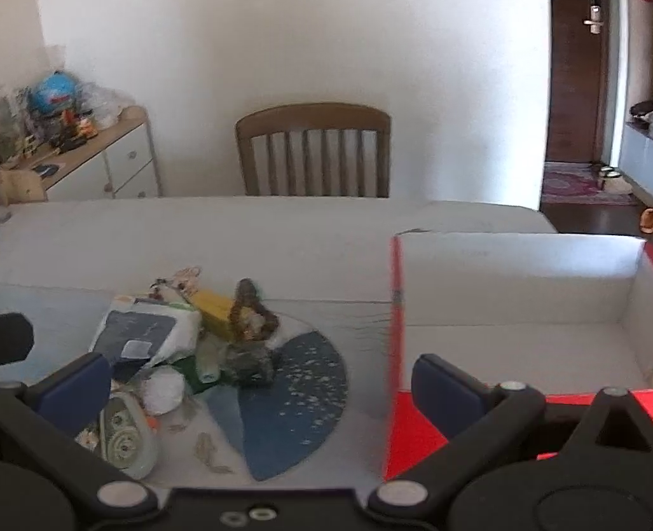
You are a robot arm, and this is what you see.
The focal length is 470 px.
What's the distance from my viewpoint to pixel (x=191, y=456)?
(A) 9.3 feet
(B) 1.2 feet
(C) 2.4 feet
(D) 4.7 feet
(B)
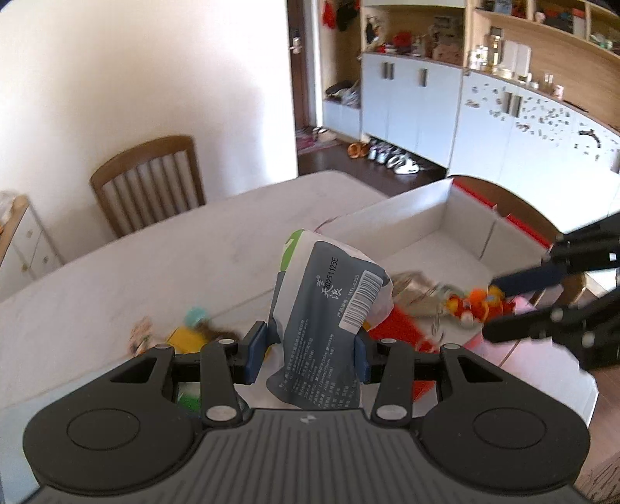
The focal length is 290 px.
What's the distance from my viewpoint to pixel (x=274, y=110)?
(A) 5.9 feet
(B) 2.0 feet
(C) 2.8 feet
(D) 4.1 feet
(D)
